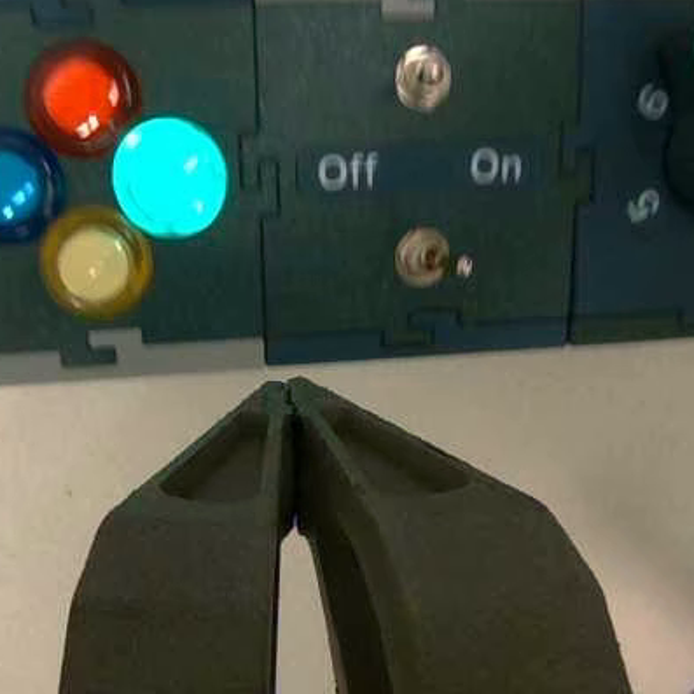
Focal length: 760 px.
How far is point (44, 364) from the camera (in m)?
0.229
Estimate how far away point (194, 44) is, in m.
0.216
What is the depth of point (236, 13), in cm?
21.6
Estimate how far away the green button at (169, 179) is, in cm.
21.8
